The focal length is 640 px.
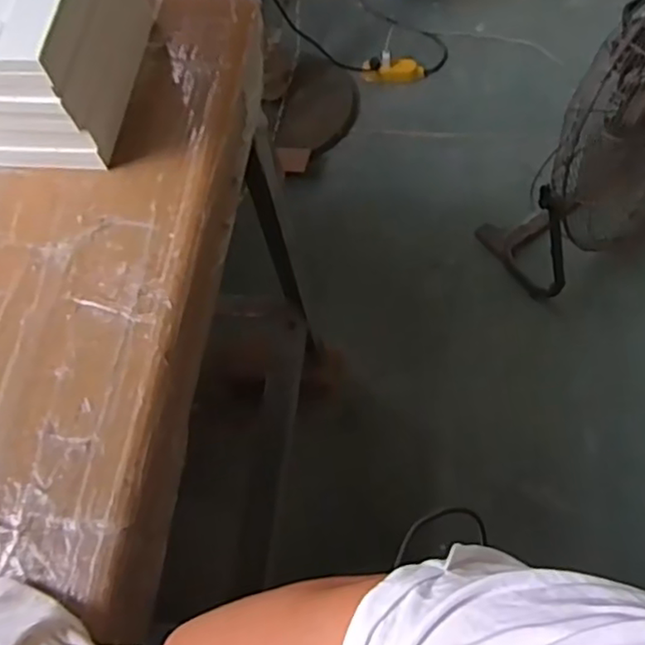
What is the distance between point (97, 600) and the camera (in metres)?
0.463

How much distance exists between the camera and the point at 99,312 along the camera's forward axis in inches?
23.06

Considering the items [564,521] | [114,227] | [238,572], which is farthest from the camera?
[564,521]

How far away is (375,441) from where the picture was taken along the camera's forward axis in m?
1.341

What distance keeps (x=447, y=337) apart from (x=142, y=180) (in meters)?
0.978

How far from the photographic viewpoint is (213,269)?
0.658 metres

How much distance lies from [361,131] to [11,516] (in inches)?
58.17

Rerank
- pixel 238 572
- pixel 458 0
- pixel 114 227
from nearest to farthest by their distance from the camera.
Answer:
pixel 114 227
pixel 238 572
pixel 458 0

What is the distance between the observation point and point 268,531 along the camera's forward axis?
1014mm

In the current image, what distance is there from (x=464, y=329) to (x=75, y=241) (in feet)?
3.381

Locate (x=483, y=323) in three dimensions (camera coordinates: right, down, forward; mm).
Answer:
(385, 4, 1483)

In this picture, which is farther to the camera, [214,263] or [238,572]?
[238,572]

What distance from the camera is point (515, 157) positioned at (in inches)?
66.02

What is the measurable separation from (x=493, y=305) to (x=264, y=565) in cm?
81.9

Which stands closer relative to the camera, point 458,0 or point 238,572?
point 238,572

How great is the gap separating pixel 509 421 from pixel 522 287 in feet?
1.062

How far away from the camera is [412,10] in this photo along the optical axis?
2.146 meters

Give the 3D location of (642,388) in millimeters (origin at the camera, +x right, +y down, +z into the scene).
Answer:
(725, 148, 1358)

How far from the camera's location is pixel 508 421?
1.391 meters

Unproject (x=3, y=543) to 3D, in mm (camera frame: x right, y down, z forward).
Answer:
(-228, 162, 494)

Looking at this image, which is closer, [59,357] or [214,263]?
[59,357]

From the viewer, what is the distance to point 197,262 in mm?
621

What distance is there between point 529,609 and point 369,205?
155.4 cm
